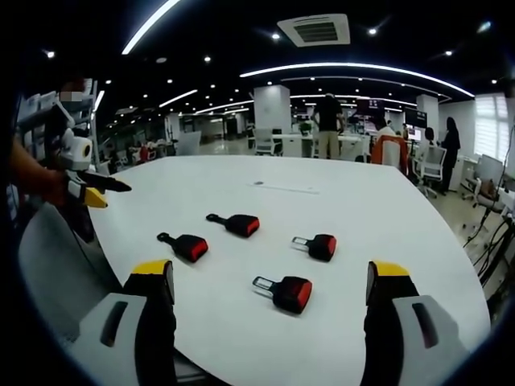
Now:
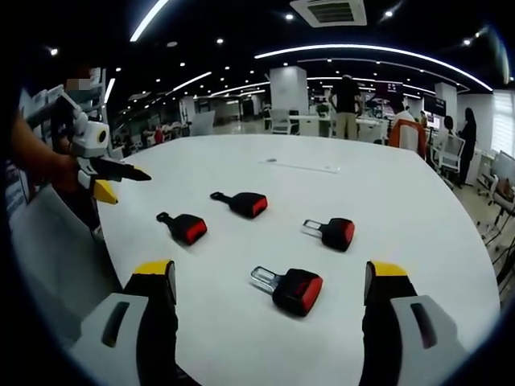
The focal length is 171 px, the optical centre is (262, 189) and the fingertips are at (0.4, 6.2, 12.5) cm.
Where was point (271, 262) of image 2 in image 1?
[268, 272]
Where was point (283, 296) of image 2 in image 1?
[281, 298]
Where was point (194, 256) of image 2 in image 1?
[198, 271]
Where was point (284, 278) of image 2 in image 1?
[281, 284]
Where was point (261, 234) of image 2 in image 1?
[255, 250]
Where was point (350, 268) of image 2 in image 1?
[335, 275]
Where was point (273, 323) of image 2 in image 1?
[275, 321]
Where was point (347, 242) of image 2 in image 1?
[330, 254]
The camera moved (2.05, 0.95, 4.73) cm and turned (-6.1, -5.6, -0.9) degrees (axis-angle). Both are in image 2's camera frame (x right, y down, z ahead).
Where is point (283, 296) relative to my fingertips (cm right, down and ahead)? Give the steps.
Match in image 1: (281, 298)
Lens distortion: too large to triangulate
Depth ≈ 15.5 cm
Right of the camera ≈ 2.2 cm
Down from the camera ≈ 11.4 cm
From the fingertips = (right, down, depth) − fingertips = (2.2, 11.4, 15.5) − (0.4, 6.2, 12.5) = (1.8, 5.2, 3.0) cm
Is that point where the fingertips would close? no
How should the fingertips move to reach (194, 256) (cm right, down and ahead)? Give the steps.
Match in image 1: (198, 271)
Lens distortion: too large to triangulate
Depth ≈ 24.5 cm
Right of the camera ≈ -11.0 cm
Down from the camera ≈ 10.8 cm
From the fingertips = (right, down, depth) − fingertips = (-11.0, 10.8, 24.5) − (0.4, 6.2, 12.5) = (-11.4, 4.6, 12.0) cm
Is that point where the fingertips would close? no
